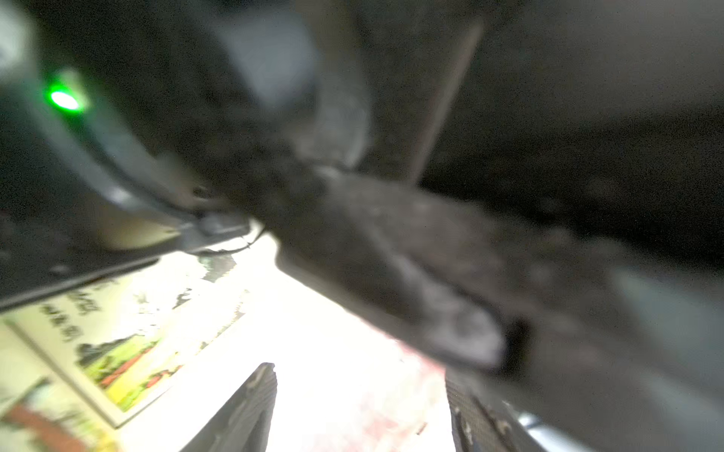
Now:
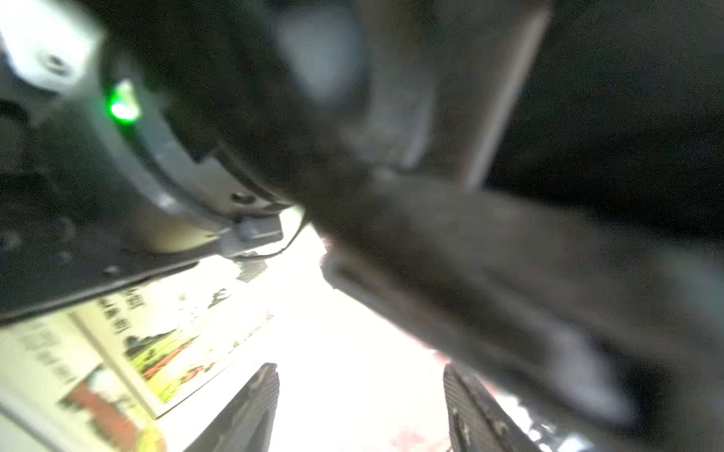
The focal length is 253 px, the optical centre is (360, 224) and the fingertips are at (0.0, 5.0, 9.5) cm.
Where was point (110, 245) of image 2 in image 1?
[56, 243]
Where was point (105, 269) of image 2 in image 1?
[52, 268]
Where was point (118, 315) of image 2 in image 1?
[68, 322]
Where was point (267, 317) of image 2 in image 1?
[237, 316]
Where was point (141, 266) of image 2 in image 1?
[94, 265]
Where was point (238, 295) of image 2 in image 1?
[205, 294]
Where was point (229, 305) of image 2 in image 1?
[195, 305]
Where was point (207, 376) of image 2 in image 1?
[172, 380]
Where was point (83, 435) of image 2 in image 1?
out of view
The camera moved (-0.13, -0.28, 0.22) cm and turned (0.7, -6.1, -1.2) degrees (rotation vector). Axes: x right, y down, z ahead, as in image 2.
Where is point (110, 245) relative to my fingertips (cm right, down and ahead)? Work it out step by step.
Same point in image 1: (56, 243)
Lens distortion: small
With the camera's turn undone = (56, 243) rotated by (-0.7, 6.1, 1.2) degrees = (114, 238)
Disparity in y = 238 - 245 = -7 px, too small to triangulate
Depth by eye ≈ 7.7 cm
Right of the camera = (x - centre x) × depth / focal length = (110 - 360) × 7.7 / 253 = -7.6 cm
Down from the camera = (y - centre y) × depth / focal length = (245 - 224) × 7.7 / 253 = 0.6 cm
From the fingertips = (right, down, depth) - fingertips = (-7.6, 0.6, 7.7) - (0.0, 5.0, 9.5) = (-7.6, -4.4, -1.8) cm
Is that point where the fingertips would close? no
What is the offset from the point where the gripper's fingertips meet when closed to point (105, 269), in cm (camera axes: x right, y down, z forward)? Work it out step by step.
Same point in image 1: (52, 268)
Lens distortion: small
With the camera's turn undone = (52, 268) rotated by (-0.7, 6.1, 1.2) degrees = (110, 261)
Disparity in y = 261 - 269 = -8 px, too small to triangulate
Depth by eye ≈ 7.5 cm
Right of the camera = (x - centre x) × depth / focal length = (105 - 360) × 7.5 / 253 = -7.6 cm
Down from the camera = (y - centre y) × depth / focal length = (269 - 224) × 7.5 / 253 = 1.3 cm
From the fingertips = (right, down, depth) - fingertips = (-7.6, 1.3, 7.5) - (0.0, 5.0, 9.5) = (-7.6, -3.7, -2.0) cm
Is that point where the fingertips would close? no
